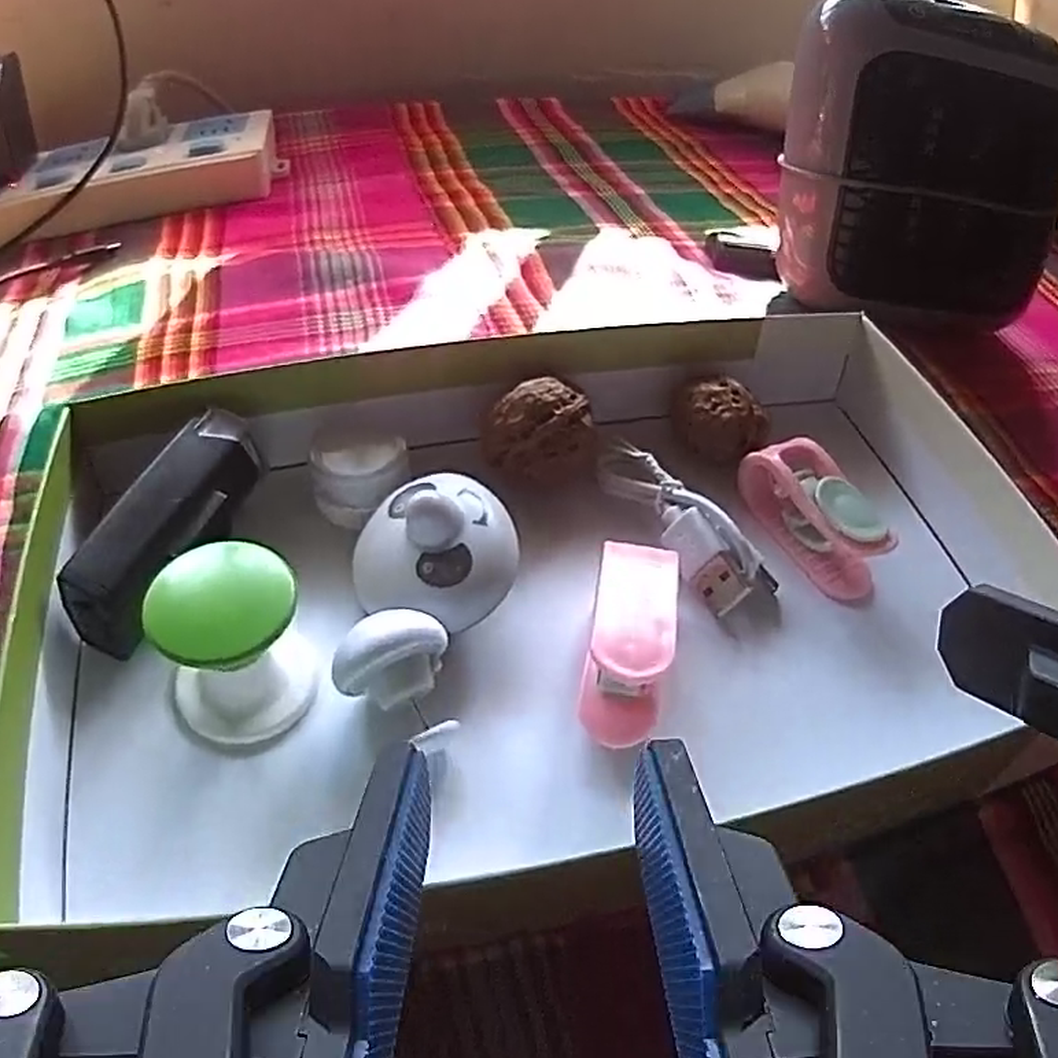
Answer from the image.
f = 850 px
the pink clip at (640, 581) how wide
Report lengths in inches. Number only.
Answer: 0.7
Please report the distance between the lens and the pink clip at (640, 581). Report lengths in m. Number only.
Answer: 0.182
